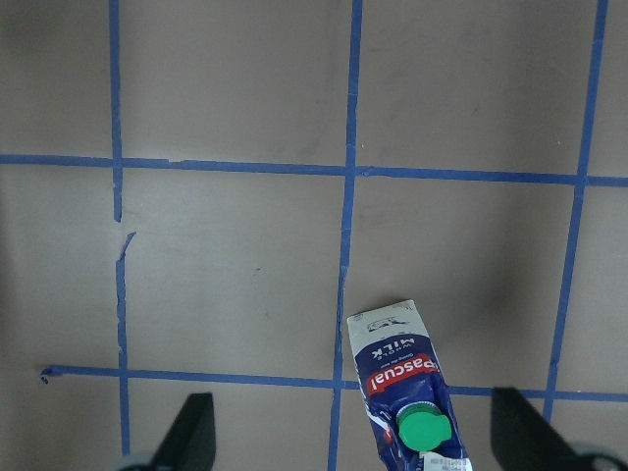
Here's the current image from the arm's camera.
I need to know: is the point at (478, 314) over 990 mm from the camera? No
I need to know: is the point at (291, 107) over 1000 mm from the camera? No
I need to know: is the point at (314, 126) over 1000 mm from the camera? No
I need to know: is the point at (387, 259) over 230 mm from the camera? Yes
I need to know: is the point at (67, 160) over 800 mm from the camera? No
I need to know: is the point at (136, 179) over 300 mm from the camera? Yes
